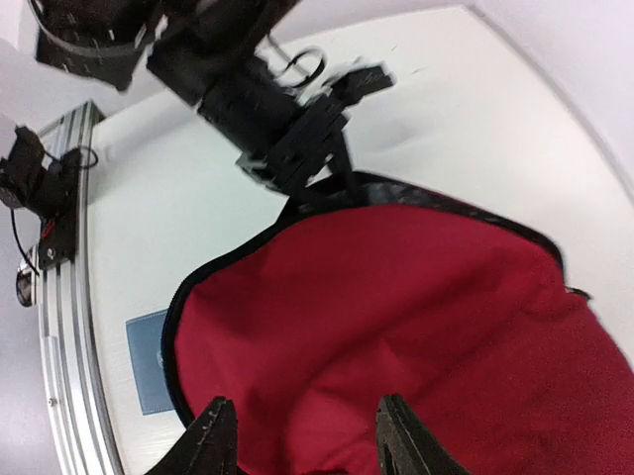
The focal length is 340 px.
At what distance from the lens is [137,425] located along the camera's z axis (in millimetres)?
302

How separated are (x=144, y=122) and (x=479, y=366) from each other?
1.790 ft

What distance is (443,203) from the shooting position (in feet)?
0.958

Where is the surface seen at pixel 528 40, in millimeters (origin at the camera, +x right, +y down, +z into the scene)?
(378, -343, 437)

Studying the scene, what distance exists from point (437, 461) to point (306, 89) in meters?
0.470

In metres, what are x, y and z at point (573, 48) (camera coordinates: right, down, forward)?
(0.401, -0.289, 0.356)

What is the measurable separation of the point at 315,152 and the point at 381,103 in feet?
0.756

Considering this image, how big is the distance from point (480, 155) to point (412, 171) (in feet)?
0.306

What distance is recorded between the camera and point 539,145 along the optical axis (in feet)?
1.206

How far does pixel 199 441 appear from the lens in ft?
0.219

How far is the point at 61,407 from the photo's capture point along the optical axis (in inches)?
12.04

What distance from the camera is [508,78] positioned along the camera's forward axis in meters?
0.420

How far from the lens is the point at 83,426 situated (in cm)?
29.7

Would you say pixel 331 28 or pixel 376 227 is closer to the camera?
pixel 376 227

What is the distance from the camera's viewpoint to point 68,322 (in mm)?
350

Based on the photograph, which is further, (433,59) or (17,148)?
(433,59)

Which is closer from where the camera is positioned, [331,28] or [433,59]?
[433,59]

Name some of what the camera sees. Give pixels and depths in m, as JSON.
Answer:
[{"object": "red fabric", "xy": [396, 307], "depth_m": 0.258}]
